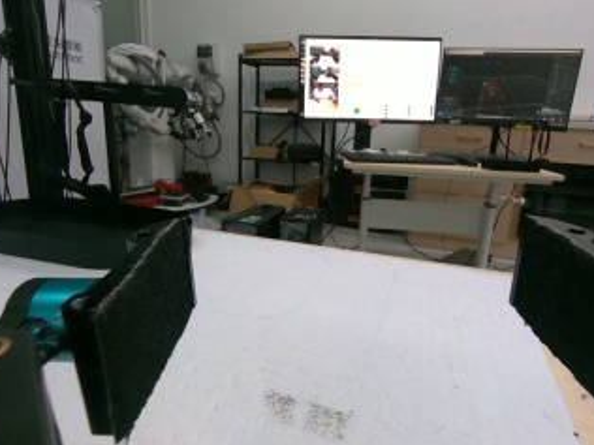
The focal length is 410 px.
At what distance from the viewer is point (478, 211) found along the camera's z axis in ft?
5.95

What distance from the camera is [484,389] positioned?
25.4cm

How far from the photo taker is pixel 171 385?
252 millimetres

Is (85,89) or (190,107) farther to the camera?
(190,107)

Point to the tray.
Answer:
(53, 231)

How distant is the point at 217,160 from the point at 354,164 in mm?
2352

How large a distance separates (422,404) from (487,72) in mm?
1808

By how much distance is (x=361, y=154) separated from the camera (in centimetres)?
163.8

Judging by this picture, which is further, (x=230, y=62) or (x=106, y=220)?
(x=230, y=62)

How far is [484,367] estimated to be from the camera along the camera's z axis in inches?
10.93

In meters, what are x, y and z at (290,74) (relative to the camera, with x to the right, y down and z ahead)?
(-0.050, -1.209, 3.324)

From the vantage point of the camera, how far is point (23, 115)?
1.38m

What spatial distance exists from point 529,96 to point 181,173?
9.174 feet

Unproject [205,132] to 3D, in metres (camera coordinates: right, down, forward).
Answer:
(-0.688, -0.686, 3.122)

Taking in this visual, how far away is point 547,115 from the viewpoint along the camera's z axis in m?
1.64

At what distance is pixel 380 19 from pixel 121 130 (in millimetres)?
2000

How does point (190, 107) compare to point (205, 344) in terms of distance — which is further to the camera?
point (190, 107)

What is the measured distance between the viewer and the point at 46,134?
1.41 m
